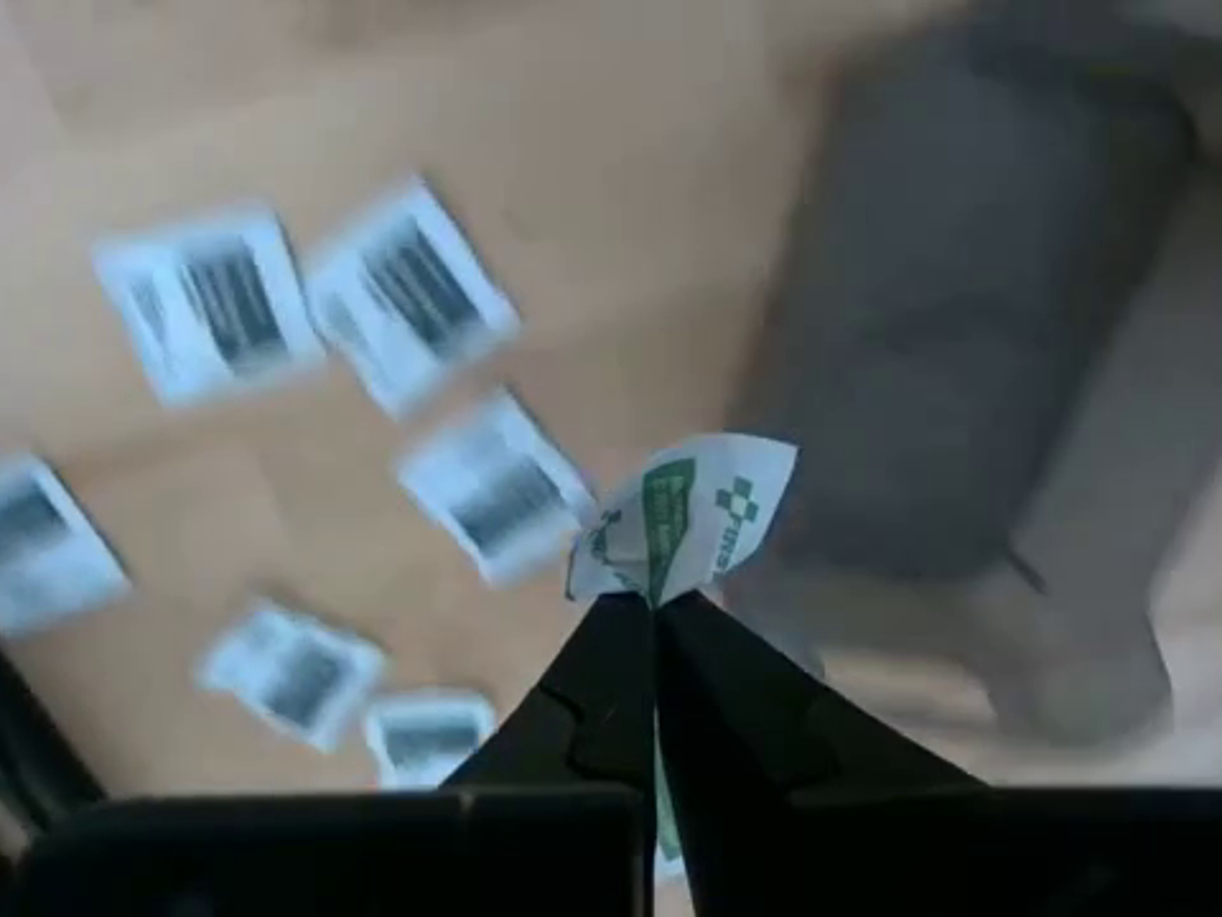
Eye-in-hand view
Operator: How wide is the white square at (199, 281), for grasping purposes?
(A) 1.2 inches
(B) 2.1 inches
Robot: B
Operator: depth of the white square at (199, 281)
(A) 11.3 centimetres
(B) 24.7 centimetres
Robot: B
